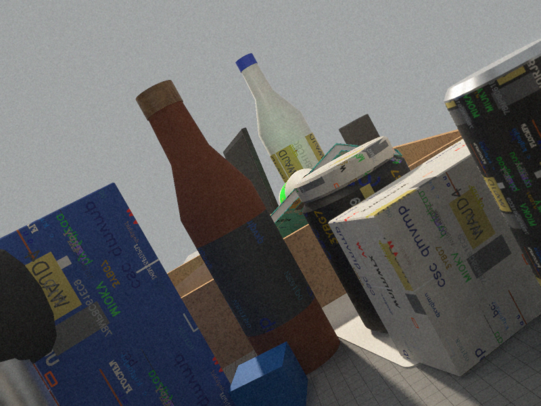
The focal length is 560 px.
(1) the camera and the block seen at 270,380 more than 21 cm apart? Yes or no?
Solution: Yes.
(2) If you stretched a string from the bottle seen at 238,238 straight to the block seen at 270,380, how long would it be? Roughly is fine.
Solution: 10 cm.
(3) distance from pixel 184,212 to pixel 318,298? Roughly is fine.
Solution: 18 cm.
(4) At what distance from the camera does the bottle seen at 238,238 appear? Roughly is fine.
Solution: 39 cm.
